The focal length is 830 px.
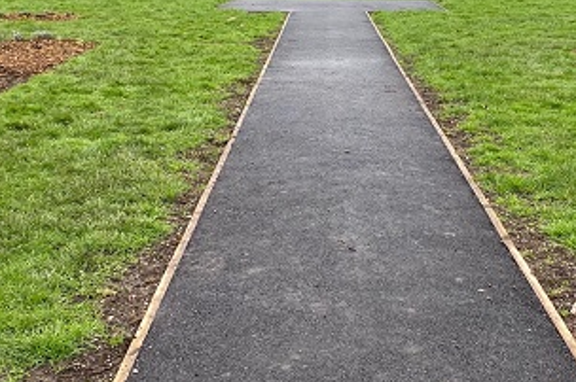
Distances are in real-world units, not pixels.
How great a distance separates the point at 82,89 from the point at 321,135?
147 inches

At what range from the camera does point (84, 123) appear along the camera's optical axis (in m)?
8.81

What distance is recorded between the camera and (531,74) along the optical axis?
11.4 metres

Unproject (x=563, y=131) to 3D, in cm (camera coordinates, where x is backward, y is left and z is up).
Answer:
(-839, -284, 61)

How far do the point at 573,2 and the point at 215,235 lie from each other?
17976 mm

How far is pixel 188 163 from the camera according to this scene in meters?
7.49

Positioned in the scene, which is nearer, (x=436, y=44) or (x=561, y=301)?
(x=561, y=301)

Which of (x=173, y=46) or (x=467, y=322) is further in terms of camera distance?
(x=173, y=46)

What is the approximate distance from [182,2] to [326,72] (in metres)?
10.0

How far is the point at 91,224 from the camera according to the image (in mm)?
6051

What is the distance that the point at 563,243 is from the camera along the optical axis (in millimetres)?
5624

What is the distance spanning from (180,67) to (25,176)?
5213 mm

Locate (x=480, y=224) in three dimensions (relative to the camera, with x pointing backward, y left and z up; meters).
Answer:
(-5.98, -1.39, -0.24)

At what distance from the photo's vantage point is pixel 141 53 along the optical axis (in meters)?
13.3

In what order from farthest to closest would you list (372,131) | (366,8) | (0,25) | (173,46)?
(366,8)
(0,25)
(173,46)
(372,131)

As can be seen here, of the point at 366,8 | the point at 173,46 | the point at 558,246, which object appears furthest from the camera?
the point at 366,8

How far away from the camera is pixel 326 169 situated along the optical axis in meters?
7.25

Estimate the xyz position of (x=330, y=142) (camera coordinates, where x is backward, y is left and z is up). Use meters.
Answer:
(-8.07, -0.42, 0.47)

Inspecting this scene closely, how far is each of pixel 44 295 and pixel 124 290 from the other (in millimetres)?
445

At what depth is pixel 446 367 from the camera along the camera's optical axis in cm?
409

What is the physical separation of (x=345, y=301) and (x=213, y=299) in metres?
0.76

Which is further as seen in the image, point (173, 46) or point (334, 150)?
point (173, 46)

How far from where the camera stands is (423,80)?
11.1 m
